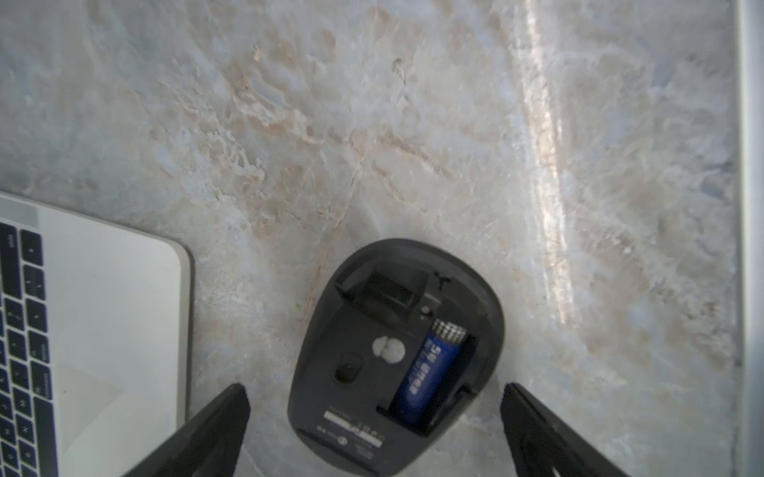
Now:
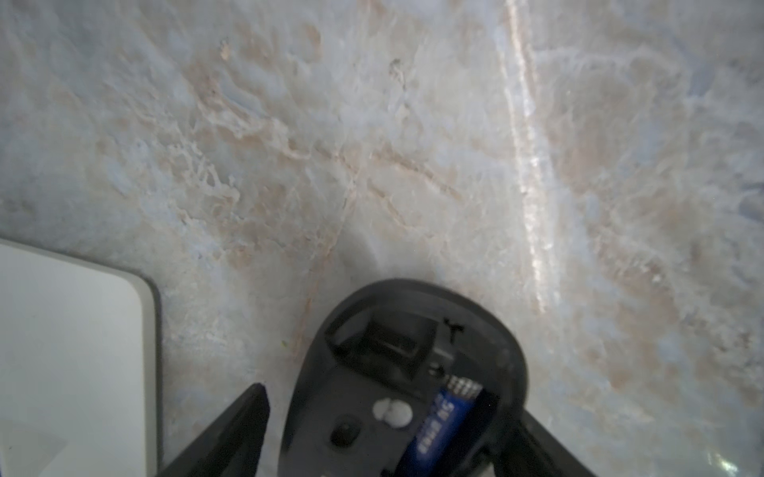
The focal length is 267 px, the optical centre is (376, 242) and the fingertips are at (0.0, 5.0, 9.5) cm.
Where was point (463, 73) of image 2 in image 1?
[455, 69]
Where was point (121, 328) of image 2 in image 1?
[162, 286]
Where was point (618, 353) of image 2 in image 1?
[593, 319]
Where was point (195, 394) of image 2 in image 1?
[220, 349]
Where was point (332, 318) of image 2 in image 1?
[341, 270]
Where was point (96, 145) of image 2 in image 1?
[149, 133]
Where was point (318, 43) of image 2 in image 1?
[334, 46]
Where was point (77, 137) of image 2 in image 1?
[135, 126]
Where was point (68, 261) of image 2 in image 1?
[121, 229]
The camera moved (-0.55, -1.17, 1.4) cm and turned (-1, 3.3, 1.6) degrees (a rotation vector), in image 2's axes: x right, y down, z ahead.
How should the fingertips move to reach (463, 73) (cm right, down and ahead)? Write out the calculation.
Match in image 1: (455, 69)
Lens distortion: small
Corrected for the turn = (455, 69) rotated by (1, -3.3, -1.6) degrees = (434, 63)
Shift in x = 434 − 463 = -29 px
Pixels from centre = 434 − 376 = 58 px
Depth = (focal length × move right − pixels from centre × move ahead) ÷ shift = (267 × (-0.55) − 58 × 1.4) ÷ (-29) = (-146.85 − 81.2) ÷ (-29) = -228.05 ÷ (-29) = 7.9 cm
Right of the camera ≈ 2.6 cm
Down from the camera ≈ -4.7 cm
From the fingertips = (right, down, depth) − fingertips = (2.6, -4.7, 7.9) − (0.0, 5.0, 9.5) = (2.6, -9.7, -1.6) cm
Is that point where the fingertips would close? no
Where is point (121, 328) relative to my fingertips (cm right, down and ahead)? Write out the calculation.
Match in image 1: (162, 286)
Lens distortion: small
Corrected for the turn = (162, 286) rotated by (1, -3.3, -1.6) degrees = (138, 290)
Shift in y = 290 − 328 = -38 px
Pixels from centre = 290 − 242 = 48 px
Depth = (focal length × move down − pixels from centre × move ahead) ÷ shift = (267 × (-1.17) − 48 × 1.4) ÷ (-38) = (-312.39 − 67.2) ÷ (-38) = -379.59 ÷ (-38) = 10.0 cm
Right of the camera ≈ -9.5 cm
Down from the camera ≈ 3.0 cm
From the fingertips = (right, down, depth) − fingertips = (-9.5, 3.0, 10.0) − (0.0, 5.0, 9.5) = (-9.5, -2.0, 0.5) cm
Is that point where the fingertips would close? no
